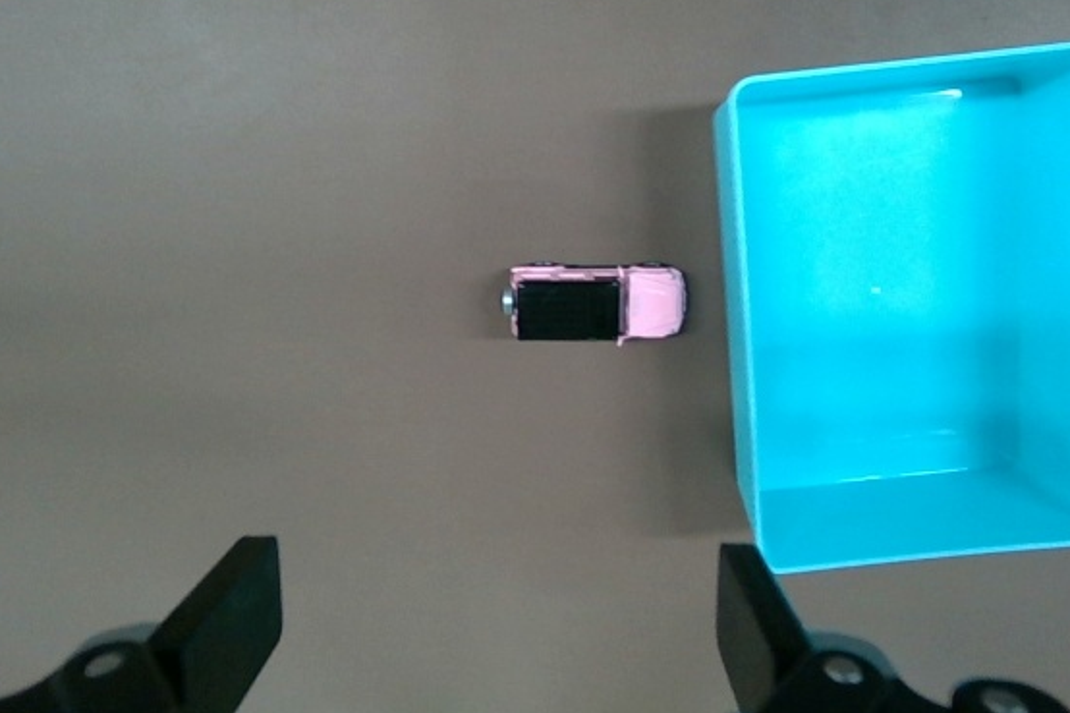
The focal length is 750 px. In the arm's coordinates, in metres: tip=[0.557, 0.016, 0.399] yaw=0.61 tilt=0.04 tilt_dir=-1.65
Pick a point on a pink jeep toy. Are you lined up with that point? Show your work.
Pink jeep toy: pixel (593, 306)
Where the gripper would land: (547, 294)
Offset right in the image ≈ 0.032 m
Offset up in the image ≈ -0.009 m
Image right, in the arm's axes = (cos(yaw), sin(yaw)) = (cos(0.61), sin(0.61)) = (0.820, 0.573)
Image up, in the arm's axes = (-sin(yaw), cos(yaw)) = (-0.573, 0.820)
Move = offset right · image right + offset up · image up = 0.032 · (0.820, 0.573) + (-0.009) · (-0.573, 0.820) = (0.031, 0.011) m
Target = tip + move = (0.557, 0.016) + (0.031, 0.011) = (0.588, 0.027) m
Length of the move = √(0.031² + 0.011²) = 0.033 m
Lined up (within 0.02 m)? 0.033 ≥ 0.02, so no
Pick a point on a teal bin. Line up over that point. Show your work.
Teal bin: pixel (738, 319)
Where the gripper would land: (547, 294)
Offset right in the image ≈ 0.129 m
Offset up in the image ≈ -0.017 m
Image right, in the arm's axes = (cos(yaw), sin(yaw)) = (cos(0.61), sin(0.61)) = (0.820, 0.573)
Image up, in the arm's axes = (-sin(yaw), cos(yaw)) = (-0.573, 0.820)
Move = offset right · image right + offset up · image up = 0.129 · (0.820, 0.573) + (-0.017) · (-0.573, 0.820) = (0.116, 0.060) m
Target = tip + move = (0.557, 0.016) + (0.116, 0.060) = (0.673, 0.076) m
Length of the move = √(0.116² + 0.060²) = 0.131 m
Lined up already (within 0.02 m)? 0.131 ≥ 0.02, so no
